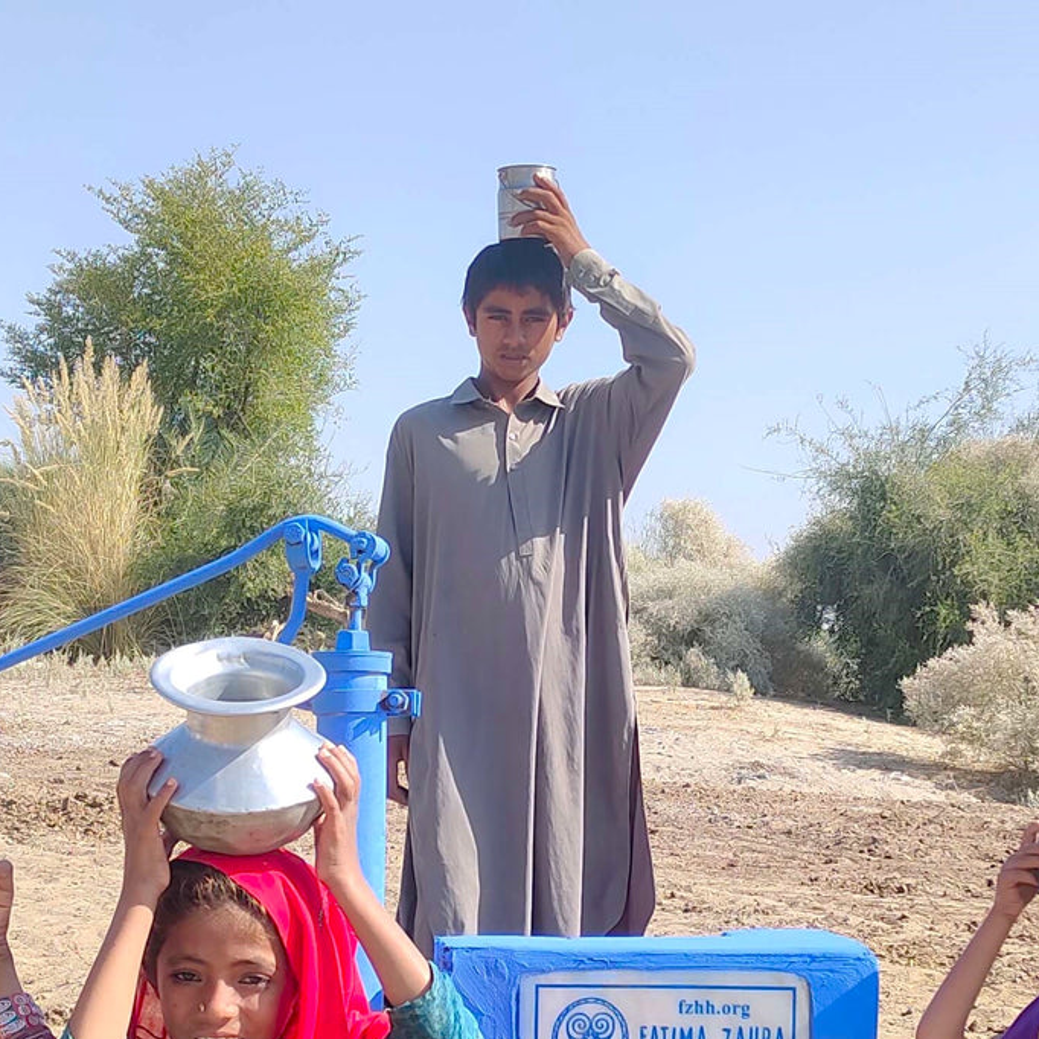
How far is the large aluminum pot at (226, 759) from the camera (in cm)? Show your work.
Endpoints: (237, 636), (237, 855)
True span ≈ 29.8 cm
Apparent span = 855 − 636 = 219 px
Focal length ≈ 1580 px
Depth = focal length × true span ÷ apparent span = 1580 × 29.8 ÷ 219 = 215.0 cm
